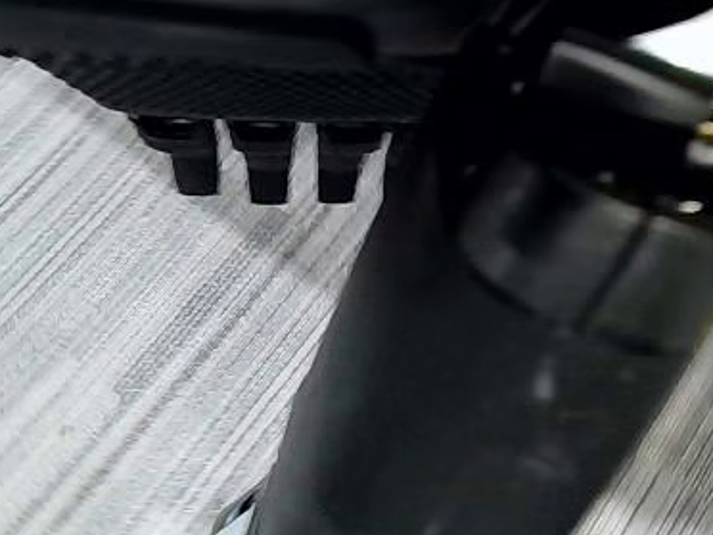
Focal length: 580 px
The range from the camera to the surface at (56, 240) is 686 millimeters.
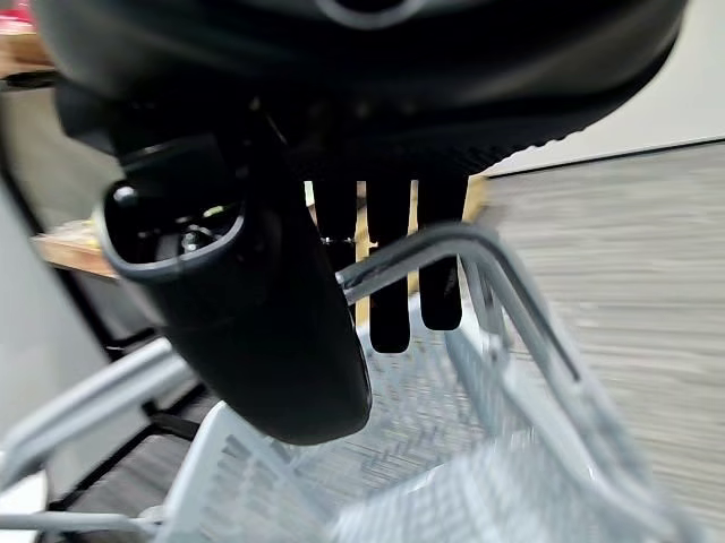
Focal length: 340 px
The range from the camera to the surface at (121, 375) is 128 millimeters.
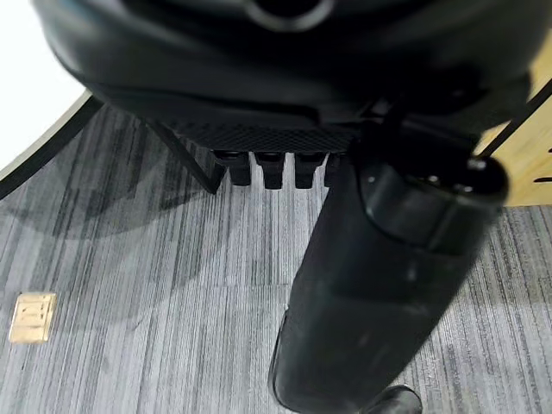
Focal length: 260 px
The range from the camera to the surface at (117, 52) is 46 millimeters.
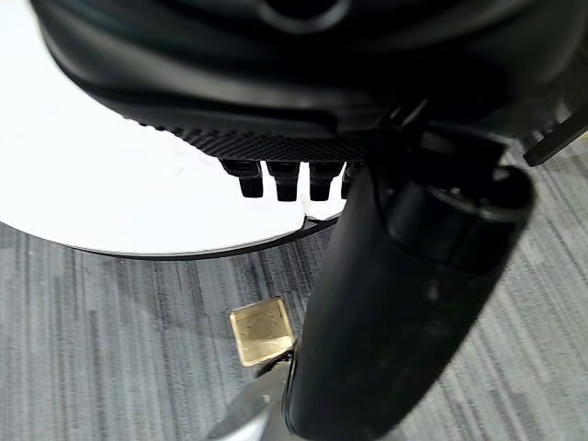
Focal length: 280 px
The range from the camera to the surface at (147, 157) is 309 millimeters.
